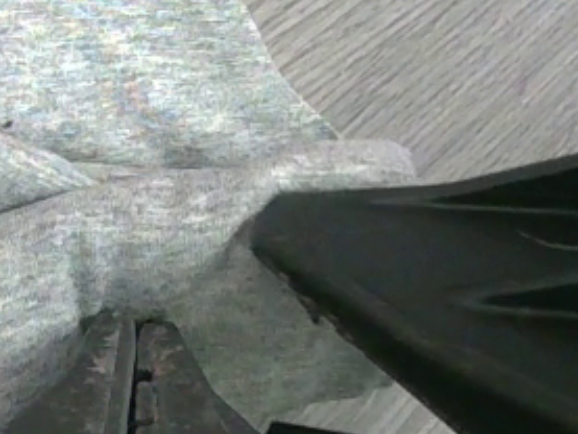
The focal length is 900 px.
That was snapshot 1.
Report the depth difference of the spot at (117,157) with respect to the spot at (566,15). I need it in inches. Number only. -4.1
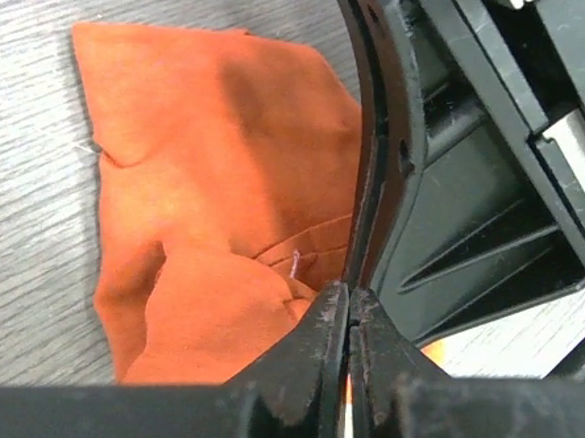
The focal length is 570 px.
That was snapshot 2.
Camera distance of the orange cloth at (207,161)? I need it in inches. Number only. 7.8
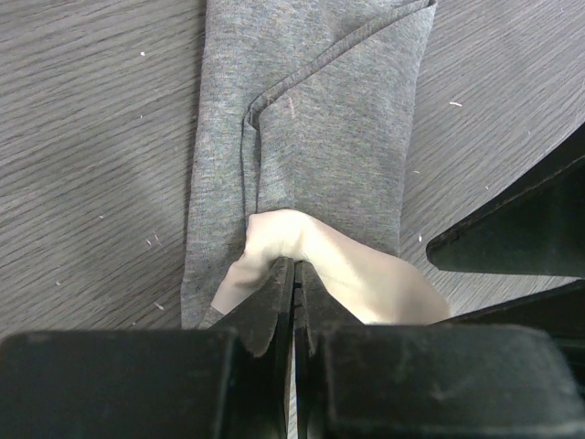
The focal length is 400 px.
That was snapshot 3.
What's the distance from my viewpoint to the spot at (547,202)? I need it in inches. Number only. 4.8
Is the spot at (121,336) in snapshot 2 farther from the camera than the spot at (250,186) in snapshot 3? yep
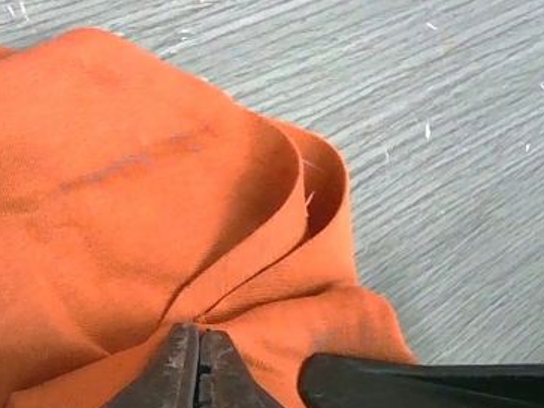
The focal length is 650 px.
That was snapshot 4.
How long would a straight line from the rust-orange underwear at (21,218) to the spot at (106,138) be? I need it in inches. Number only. 1.1
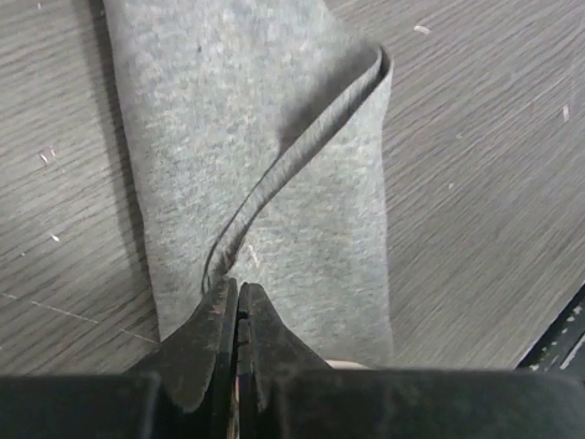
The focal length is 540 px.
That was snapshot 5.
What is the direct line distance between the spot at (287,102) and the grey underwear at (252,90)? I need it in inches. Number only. 0.6
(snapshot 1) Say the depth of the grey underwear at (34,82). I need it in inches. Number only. 5.9
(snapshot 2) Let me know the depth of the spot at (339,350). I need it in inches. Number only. 3.9
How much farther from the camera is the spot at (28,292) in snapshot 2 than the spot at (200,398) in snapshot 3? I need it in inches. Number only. 5.6
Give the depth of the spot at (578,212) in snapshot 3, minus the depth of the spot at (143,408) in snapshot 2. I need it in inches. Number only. 3.4
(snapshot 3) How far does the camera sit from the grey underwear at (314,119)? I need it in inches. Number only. 6.1
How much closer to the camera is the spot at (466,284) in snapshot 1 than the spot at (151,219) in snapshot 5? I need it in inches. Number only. 1.5
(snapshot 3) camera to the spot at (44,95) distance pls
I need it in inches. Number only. 4.7
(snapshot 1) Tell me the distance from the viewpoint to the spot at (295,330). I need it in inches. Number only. 6.1
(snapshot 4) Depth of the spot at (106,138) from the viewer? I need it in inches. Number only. 5.9
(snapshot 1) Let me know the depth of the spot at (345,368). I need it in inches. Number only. 6.3
